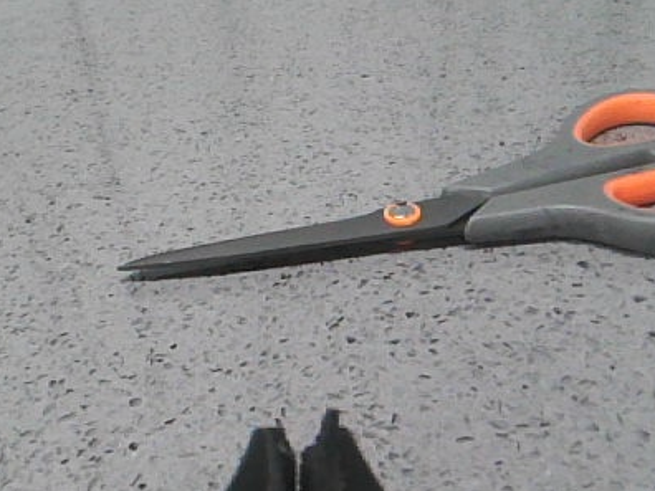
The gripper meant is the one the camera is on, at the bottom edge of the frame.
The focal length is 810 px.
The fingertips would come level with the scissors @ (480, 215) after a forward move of 0.12 metres.
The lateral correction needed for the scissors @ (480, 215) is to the right.
